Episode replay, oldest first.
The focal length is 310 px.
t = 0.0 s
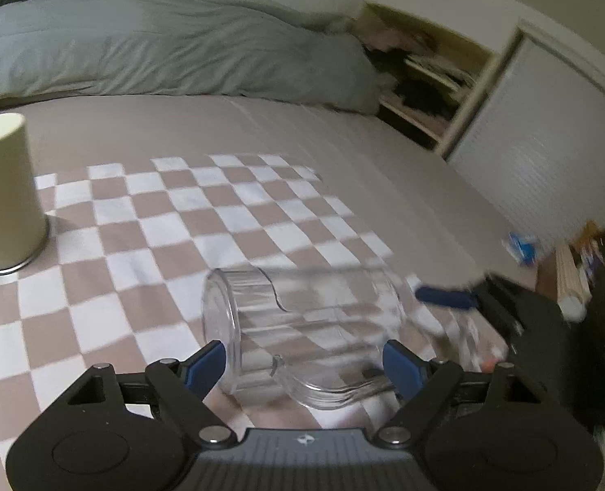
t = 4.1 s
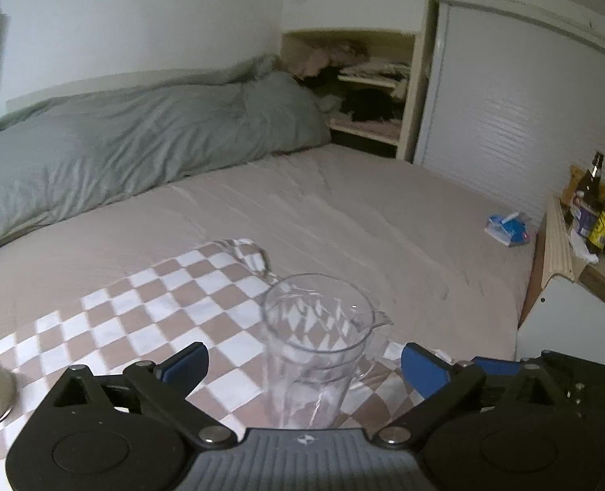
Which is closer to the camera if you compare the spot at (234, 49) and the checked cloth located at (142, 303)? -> The checked cloth located at (142, 303) is closer to the camera.
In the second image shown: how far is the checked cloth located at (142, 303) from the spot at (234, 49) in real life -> I'd say 1.407 meters.
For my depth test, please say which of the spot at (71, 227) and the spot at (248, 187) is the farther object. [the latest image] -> The spot at (248, 187) lies farther out.
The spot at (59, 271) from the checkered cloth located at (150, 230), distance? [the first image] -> About 0.088 meters apart.
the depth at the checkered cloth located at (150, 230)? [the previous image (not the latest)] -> Roughly 0.236 meters.
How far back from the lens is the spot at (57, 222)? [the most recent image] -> Roughly 0.662 meters.
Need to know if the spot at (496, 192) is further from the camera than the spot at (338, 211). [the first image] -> Yes
